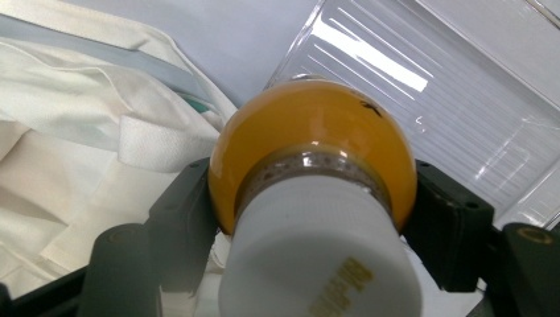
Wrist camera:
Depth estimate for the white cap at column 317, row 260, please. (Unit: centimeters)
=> I'd say 5.3 centimeters.
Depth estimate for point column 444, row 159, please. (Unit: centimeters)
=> I'd say 26.0 centimeters.
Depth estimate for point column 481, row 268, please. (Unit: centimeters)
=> I'd say 7.4 centimeters.
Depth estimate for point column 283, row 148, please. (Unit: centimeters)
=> I'd say 7.4 centimeters.
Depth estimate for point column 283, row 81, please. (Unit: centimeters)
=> I'd say 24.6 centimeters.
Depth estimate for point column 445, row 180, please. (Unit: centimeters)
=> I'd say 8.6 centimeters.
